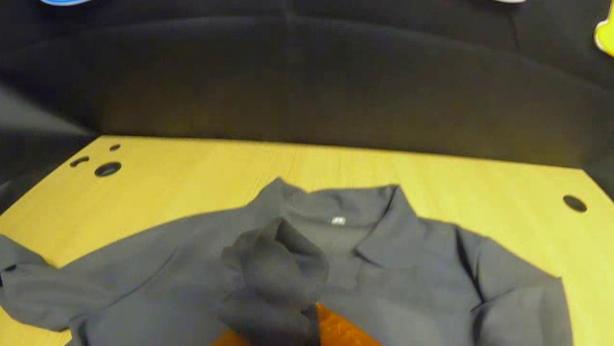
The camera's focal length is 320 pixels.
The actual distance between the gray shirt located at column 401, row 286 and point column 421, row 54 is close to 33.1 centimeters.
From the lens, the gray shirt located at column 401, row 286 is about 28.3 centimeters away.
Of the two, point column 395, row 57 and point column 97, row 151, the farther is point column 97, row 151.
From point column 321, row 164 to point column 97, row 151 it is 45.0 centimeters.
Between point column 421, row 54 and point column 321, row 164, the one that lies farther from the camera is point column 321, row 164.
